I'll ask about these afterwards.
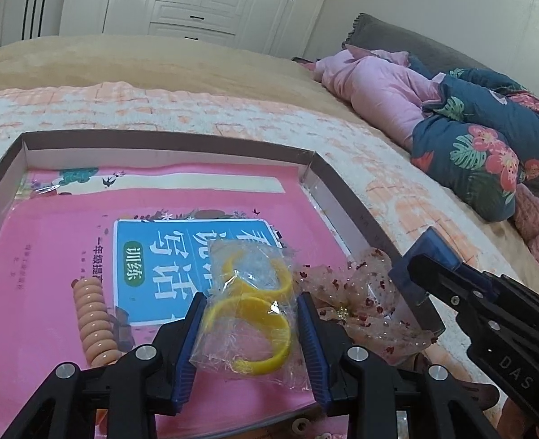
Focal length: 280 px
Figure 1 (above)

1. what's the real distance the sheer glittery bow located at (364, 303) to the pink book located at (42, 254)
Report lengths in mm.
214 mm
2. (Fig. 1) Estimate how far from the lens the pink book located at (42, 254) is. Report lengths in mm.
133 mm
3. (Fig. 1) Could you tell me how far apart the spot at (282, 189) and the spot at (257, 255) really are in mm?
158 mm
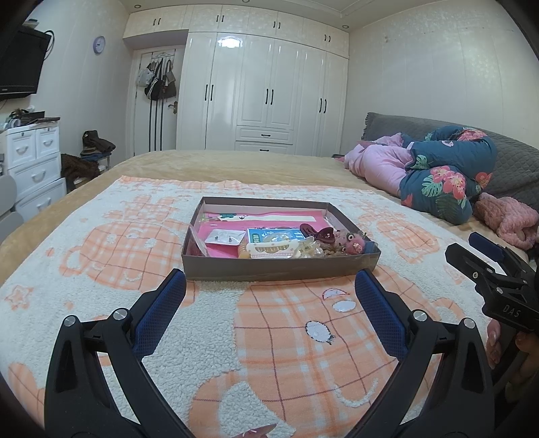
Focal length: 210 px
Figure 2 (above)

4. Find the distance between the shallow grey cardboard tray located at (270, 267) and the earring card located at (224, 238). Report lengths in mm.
107 mm
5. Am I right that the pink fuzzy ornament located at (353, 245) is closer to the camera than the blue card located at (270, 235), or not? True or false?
true
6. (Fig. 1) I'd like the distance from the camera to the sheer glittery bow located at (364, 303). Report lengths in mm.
167 mm
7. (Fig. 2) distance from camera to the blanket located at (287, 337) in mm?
185 mm
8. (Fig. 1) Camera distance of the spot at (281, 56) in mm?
2492 mm
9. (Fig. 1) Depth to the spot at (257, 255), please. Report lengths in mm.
140 mm
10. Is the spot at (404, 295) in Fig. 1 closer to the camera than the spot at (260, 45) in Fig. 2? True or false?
true
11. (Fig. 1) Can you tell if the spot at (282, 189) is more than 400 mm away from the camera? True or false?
false
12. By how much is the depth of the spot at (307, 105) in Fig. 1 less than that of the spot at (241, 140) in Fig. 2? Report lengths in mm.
1958 mm
